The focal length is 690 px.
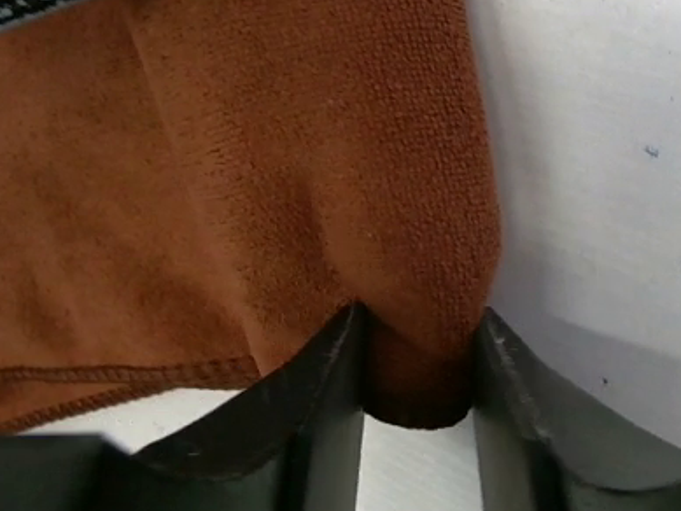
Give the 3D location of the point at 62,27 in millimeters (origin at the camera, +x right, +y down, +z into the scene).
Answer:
(-67, -56, 175)

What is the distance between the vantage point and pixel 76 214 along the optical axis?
193 mm

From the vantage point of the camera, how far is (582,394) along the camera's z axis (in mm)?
92

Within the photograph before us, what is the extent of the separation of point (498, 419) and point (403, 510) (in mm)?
100

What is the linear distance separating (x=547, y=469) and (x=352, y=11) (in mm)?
95

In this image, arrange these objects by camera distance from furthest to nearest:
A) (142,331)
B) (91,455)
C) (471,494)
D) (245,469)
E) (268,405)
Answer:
(142,331) > (471,494) > (268,405) > (245,469) > (91,455)

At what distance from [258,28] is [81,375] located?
125 mm

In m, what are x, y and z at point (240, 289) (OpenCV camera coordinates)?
(-0.022, 0.007, 0.156)

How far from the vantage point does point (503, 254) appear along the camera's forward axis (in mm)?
146

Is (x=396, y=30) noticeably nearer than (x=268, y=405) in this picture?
No

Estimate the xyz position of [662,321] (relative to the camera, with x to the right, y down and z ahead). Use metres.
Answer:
(0.065, 0.013, 0.132)

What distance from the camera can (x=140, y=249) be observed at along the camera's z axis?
0.185 metres

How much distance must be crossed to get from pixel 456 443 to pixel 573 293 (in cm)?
5.0

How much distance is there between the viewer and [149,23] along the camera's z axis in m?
0.146

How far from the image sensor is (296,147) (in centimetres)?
14.1

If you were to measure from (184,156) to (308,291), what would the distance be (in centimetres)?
4.0

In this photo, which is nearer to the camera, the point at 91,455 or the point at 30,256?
the point at 91,455

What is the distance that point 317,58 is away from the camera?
13.4 cm

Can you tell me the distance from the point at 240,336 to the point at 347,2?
8.8 centimetres

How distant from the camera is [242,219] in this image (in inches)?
5.92

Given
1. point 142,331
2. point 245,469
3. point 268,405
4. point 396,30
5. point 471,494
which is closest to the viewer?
point 245,469

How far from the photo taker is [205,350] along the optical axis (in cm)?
18.5
